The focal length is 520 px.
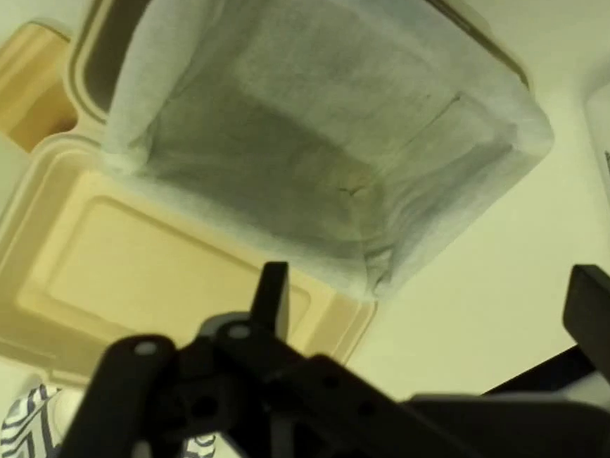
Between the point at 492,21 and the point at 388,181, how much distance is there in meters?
0.123

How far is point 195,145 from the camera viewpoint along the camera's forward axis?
0.310 m

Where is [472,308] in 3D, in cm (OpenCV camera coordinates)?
(14.1, 6.7, 42.8)

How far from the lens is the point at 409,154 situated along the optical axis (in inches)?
13.44

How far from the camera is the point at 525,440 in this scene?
0.276 ft

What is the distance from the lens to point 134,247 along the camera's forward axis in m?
0.368

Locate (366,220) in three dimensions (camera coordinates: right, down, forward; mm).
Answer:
(41, -6, 336)

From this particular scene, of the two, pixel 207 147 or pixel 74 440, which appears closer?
pixel 74 440

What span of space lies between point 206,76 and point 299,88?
0.057m

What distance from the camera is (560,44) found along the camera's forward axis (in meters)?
0.342

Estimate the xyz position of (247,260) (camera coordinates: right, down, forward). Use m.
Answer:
(-0.042, 0.023, 0.381)

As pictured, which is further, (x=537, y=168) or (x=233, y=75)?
(x=537, y=168)

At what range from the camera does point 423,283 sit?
16.27 inches

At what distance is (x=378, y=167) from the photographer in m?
0.349

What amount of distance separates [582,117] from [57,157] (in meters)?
0.360

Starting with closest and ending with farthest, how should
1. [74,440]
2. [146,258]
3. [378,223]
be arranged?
[74,440] < [378,223] < [146,258]

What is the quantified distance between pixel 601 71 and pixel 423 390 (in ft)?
0.969

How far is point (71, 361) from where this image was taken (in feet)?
1.284

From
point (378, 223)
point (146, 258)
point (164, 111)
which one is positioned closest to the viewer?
point (164, 111)

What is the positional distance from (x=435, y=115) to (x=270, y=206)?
0.126 m

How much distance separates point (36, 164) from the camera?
33.2 centimetres

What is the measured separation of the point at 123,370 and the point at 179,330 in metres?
0.309

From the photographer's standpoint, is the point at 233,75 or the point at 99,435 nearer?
the point at 99,435
